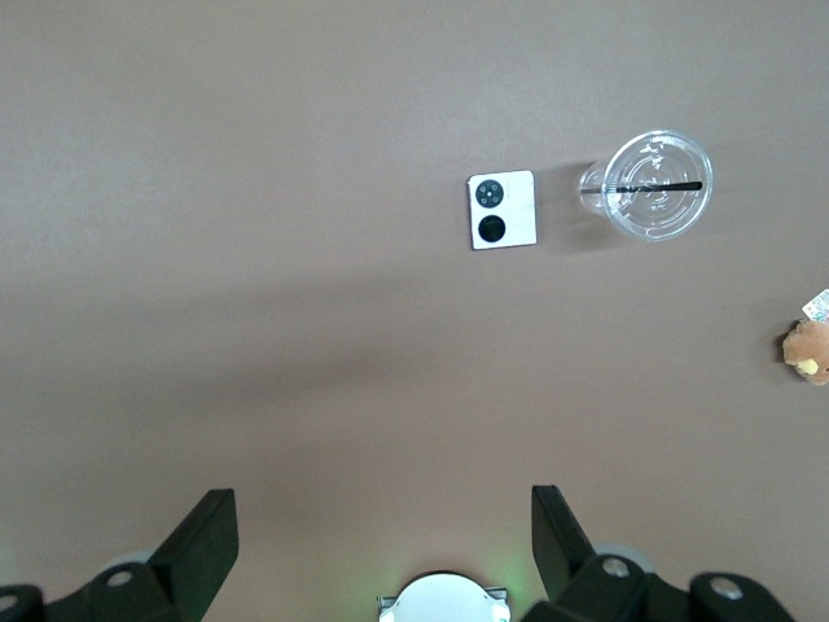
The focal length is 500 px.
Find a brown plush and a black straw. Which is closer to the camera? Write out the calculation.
Brown plush: pixel (807, 342), depth: about 59.7 cm
Black straw: pixel (687, 187), depth: about 42.4 cm
Compare the depths: 42.4 < 59.7
Closer: black straw
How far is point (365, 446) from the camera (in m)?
0.664
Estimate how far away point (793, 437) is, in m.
0.649
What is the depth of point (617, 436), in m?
0.654
